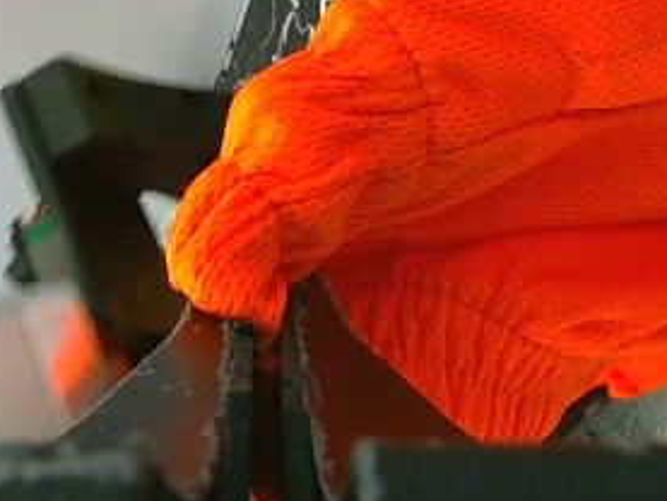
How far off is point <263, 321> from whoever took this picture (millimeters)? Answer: Close to 112 millimeters.
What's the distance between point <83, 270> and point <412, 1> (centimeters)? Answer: About 8.9 centimeters, straight-line.
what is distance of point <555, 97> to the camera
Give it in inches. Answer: Close to 6.3 inches.
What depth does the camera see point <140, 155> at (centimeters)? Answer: About 20.6 centimeters from the camera.
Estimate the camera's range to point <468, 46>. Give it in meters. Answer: Its depth is about 0.151 meters.
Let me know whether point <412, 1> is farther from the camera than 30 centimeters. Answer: Nope.
